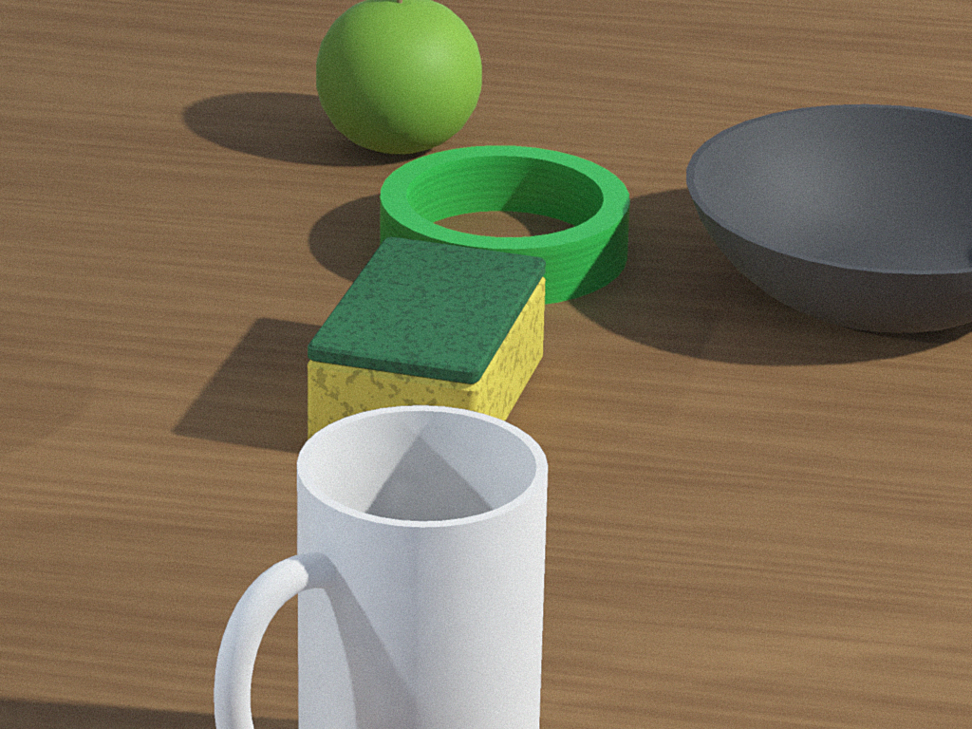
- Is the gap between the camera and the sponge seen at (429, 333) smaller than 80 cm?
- no
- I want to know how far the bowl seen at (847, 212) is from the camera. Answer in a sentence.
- Its depth is about 133.1 cm.
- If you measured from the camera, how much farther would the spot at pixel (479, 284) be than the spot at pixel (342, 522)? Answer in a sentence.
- The spot at pixel (479, 284) sits 28.3 cm further back.
